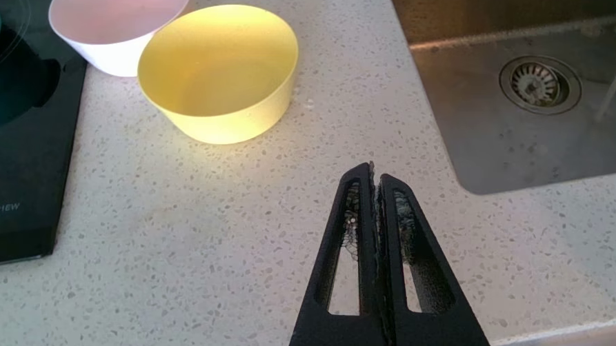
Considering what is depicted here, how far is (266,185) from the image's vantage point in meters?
0.334

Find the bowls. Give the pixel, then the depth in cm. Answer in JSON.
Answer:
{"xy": [216, 71], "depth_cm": 39.7}

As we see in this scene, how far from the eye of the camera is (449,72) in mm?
678

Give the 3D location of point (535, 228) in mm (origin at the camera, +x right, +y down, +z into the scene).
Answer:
(155, 38, 293)

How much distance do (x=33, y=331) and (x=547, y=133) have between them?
611 mm

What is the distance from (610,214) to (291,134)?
0.237 meters

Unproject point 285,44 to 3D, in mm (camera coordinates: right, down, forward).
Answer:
(-16, -101, 360)

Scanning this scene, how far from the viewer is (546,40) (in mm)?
694

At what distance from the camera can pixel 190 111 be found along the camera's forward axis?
14.86 inches

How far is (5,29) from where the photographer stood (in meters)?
0.455

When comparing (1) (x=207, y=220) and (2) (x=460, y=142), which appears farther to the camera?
(2) (x=460, y=142)

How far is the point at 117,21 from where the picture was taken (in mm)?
433

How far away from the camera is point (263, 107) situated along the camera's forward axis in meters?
0.326

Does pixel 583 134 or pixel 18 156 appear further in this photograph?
pixel 583 134

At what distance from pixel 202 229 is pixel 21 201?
0.144 metres

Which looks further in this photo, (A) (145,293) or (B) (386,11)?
(B) (386,11)

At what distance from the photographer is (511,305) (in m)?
0.265

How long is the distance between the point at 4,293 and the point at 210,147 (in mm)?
173
